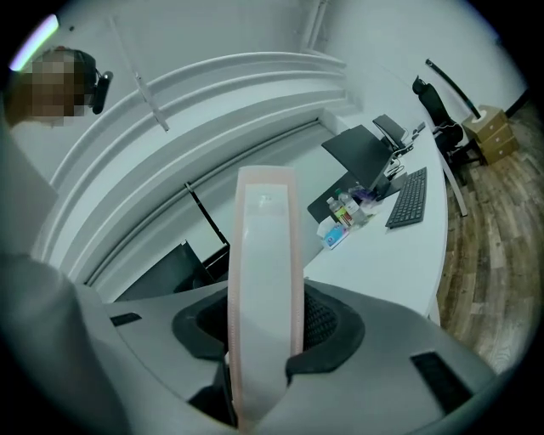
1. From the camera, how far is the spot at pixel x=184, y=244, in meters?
Somewhere near 0.470 m.
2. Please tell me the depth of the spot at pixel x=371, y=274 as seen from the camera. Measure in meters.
That's 0.270 m.
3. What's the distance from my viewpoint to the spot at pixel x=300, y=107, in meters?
1.206 m or so.
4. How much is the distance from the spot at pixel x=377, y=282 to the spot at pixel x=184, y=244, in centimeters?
Around 66.2 cm, point to point.
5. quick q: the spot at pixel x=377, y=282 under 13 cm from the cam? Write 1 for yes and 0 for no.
0
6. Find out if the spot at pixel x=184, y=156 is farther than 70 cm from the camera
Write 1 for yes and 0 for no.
1
